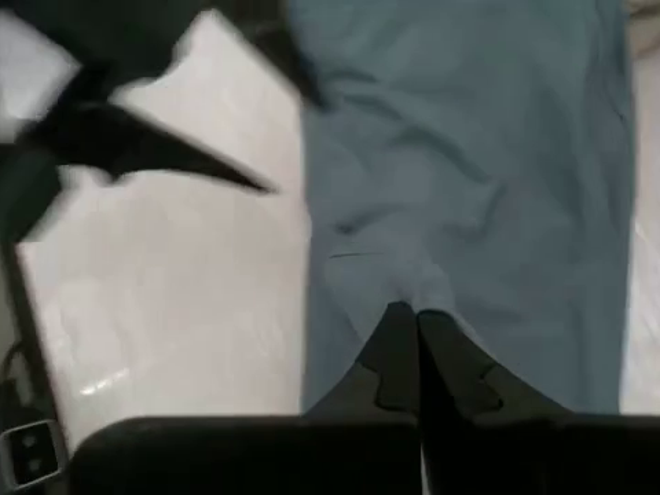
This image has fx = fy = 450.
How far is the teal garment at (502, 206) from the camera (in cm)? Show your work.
Real size ≈ 25.1 cm
Endpoints: (308, 206), (631, 206)
Apparent size = 631 - 308 = 323 px
Depth = focal length × real size / apparent size = 450 × 25.1 / 323 = 35.0 cm
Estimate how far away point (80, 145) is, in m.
0.17
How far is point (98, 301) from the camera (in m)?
0.38
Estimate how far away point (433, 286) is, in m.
0.33
